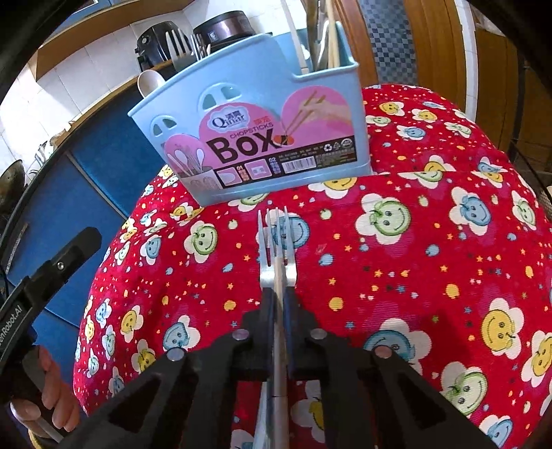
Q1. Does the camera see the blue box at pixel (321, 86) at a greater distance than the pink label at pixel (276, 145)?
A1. nope

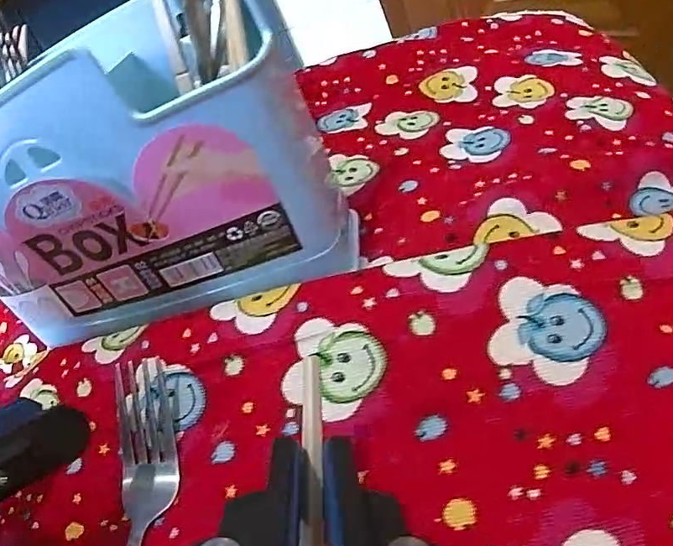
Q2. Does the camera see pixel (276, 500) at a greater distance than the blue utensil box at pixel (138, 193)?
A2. nope

